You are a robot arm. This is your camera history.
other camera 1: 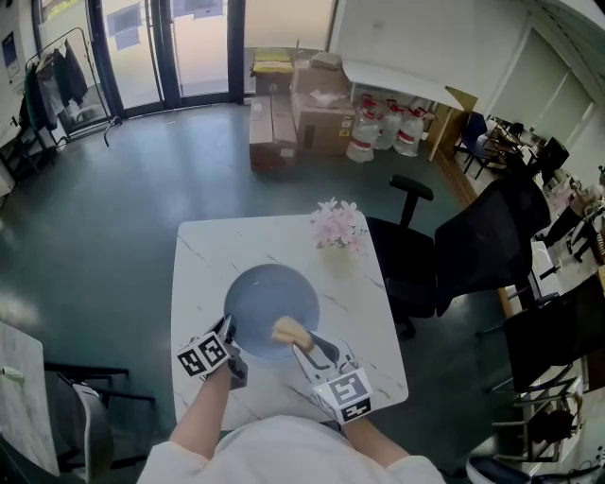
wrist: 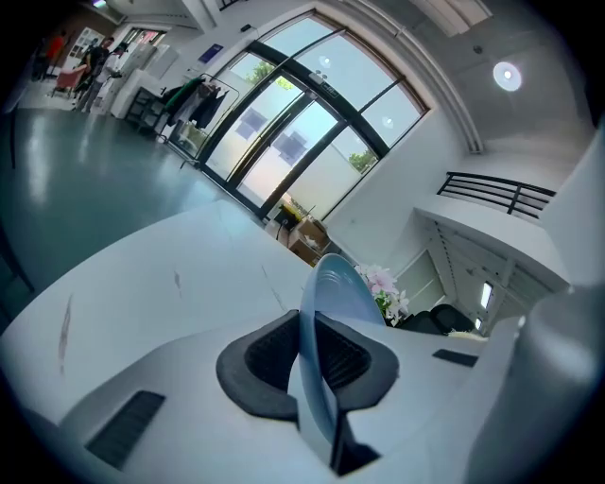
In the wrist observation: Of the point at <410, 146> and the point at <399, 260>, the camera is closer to the point at <410, 146>.
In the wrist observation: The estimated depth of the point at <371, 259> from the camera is 2.8 m.
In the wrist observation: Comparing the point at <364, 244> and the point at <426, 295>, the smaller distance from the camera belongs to the point at <364, 244>.
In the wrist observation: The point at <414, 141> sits 2.0 m from the camera.
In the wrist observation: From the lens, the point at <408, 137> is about 2.0 m away.
